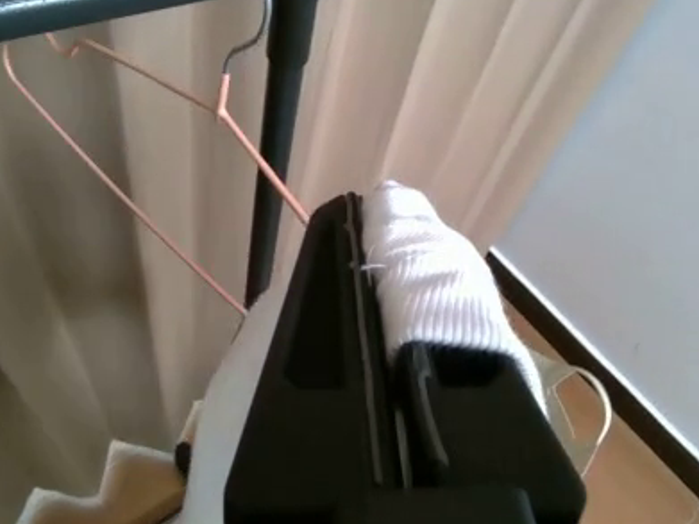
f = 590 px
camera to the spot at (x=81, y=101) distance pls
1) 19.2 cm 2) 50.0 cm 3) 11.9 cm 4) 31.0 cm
2) 50.0 cm
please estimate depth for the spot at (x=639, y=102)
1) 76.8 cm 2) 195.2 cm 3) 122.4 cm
3) 122.4 cm
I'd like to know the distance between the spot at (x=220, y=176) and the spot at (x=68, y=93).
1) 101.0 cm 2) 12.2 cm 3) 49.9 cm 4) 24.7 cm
4) 24.7 cm
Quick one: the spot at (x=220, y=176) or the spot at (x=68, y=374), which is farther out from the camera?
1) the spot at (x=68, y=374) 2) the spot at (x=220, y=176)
1) the spot at (x=68, y=374)
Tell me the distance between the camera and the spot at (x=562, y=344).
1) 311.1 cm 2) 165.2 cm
2) 165.2 cm
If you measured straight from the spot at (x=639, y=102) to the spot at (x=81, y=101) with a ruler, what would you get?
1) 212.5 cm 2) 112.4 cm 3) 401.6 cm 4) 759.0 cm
2) 112.4 cm
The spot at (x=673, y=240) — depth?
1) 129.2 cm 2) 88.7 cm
1) 129.2 cm
